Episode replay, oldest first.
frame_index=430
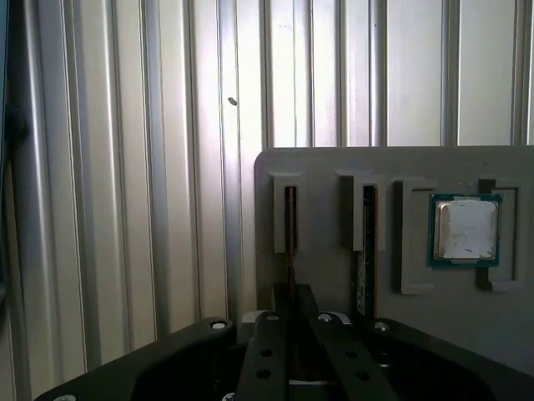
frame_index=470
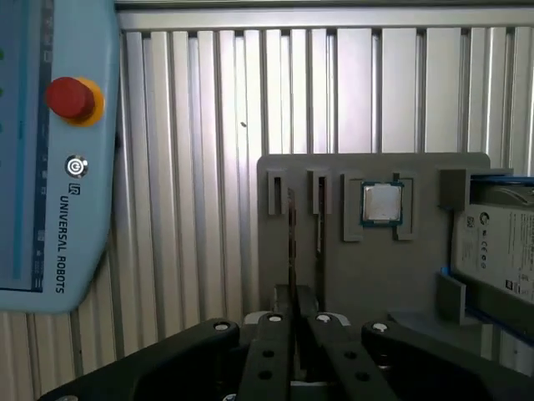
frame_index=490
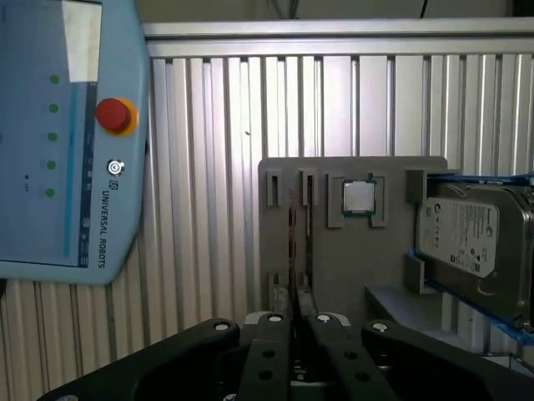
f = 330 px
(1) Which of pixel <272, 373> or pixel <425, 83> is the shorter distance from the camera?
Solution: Pixel <272, 373> is the nearer one.
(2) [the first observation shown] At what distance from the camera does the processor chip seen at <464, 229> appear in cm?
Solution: Somewhere near 16.2 cm.
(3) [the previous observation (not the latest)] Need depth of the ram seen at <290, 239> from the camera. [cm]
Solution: I'd say 28.7 cm.
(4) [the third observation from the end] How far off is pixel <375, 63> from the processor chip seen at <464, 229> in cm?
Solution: It comes to 9.8 cm.
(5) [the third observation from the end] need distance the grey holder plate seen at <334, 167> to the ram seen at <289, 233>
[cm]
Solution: My estimate is 4.2 cm.
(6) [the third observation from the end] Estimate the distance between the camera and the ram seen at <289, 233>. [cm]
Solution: I'd estimate 16.0 cm.
